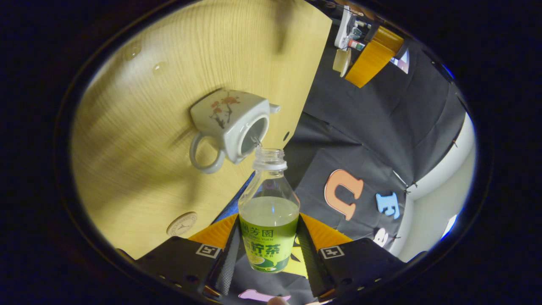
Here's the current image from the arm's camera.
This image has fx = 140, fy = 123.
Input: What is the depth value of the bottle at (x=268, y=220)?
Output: 10.1 cm
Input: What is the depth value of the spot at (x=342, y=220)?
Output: 63.4 cm
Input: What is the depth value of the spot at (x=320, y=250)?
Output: 6.6 cm
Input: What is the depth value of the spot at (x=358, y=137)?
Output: 84.5 cm
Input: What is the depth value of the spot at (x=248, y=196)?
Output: 11.5 cm
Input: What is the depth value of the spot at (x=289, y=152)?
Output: 79.5 cm
